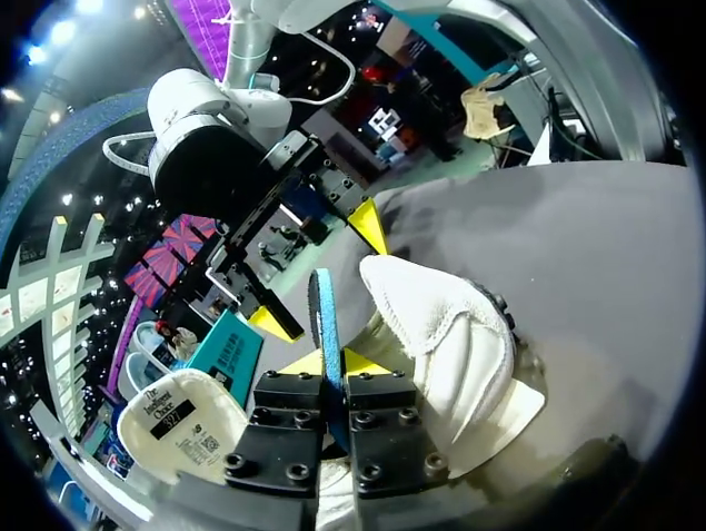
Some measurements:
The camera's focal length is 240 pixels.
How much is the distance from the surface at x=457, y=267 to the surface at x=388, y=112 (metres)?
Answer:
5.091 metres
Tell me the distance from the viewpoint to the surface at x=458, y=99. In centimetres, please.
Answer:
319.2 centimetres
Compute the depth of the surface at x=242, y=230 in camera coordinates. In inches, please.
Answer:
6.8 inches
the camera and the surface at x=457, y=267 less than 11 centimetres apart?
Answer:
nope
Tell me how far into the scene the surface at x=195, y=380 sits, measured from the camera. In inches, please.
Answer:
3.9 inches
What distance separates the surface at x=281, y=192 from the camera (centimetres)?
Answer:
16.3 centimetres
